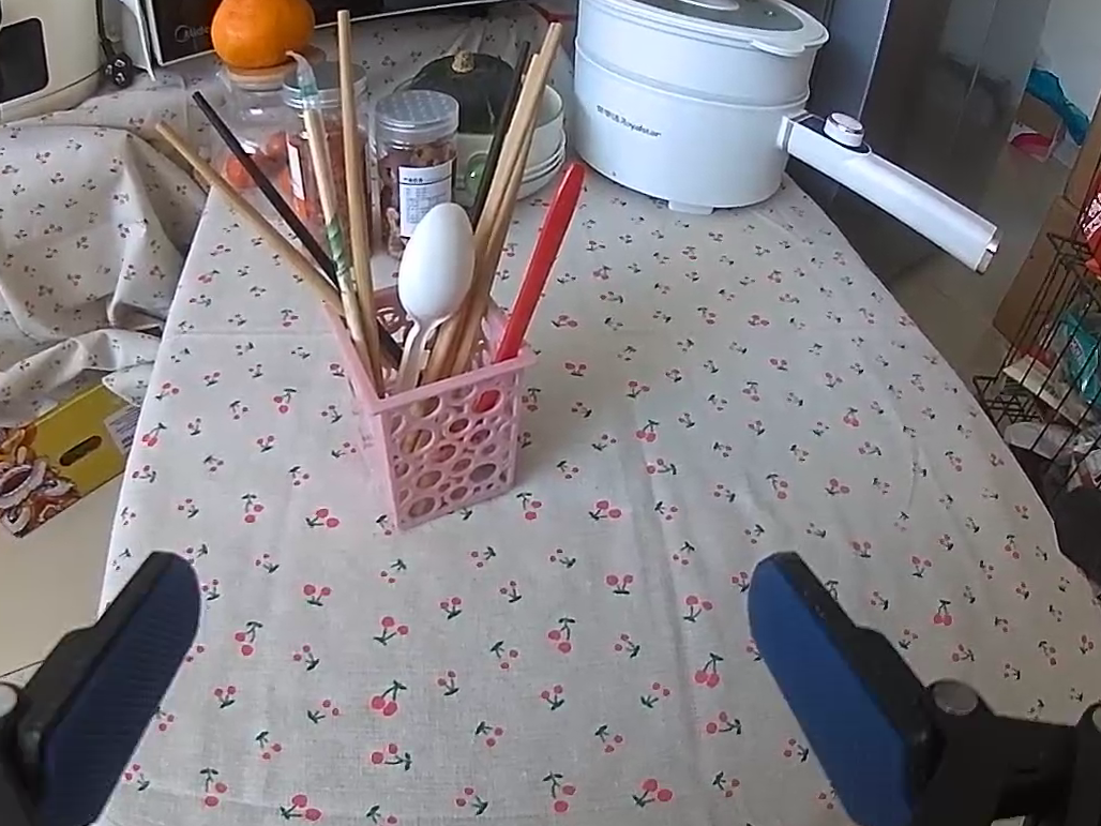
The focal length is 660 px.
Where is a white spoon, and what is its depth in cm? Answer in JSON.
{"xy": [433, 267], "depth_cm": 25.1}
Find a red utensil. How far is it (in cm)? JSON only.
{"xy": [541, 264], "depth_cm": 24.9}
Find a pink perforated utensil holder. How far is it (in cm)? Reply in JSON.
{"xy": [454, 436], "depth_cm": 28.4}
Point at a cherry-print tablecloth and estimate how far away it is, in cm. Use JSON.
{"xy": [552, 718], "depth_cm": 25.0}
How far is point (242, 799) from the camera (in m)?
0.216
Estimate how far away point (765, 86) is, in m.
0.429
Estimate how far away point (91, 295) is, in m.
0.573
